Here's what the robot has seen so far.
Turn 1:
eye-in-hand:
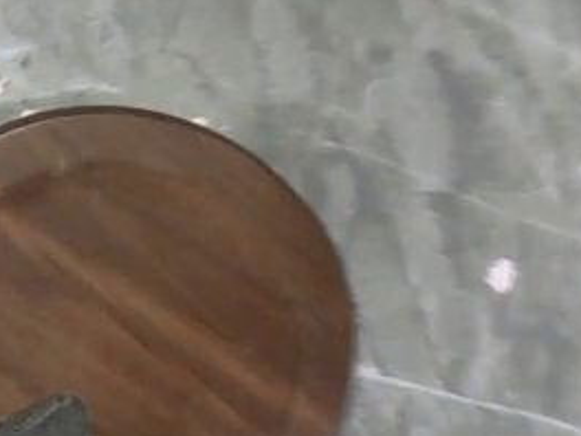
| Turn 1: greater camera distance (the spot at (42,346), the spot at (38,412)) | the spot at (42,346) |
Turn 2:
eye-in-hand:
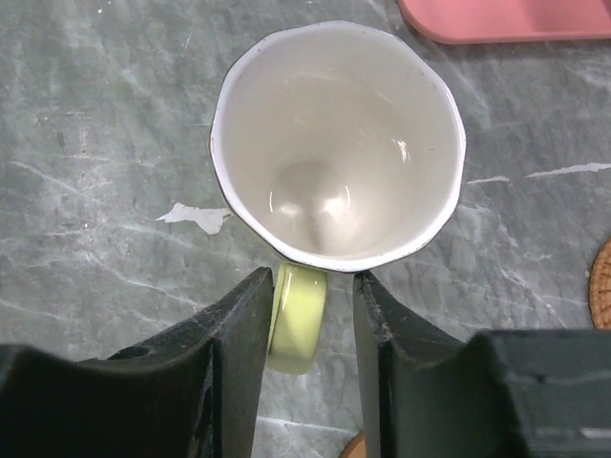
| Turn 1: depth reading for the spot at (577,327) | 19.8 cm |
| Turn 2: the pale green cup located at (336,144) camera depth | 17.0 cm |
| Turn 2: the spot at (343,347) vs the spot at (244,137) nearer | the spot at (244,137) |
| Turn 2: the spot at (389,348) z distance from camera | 7.4 cm |
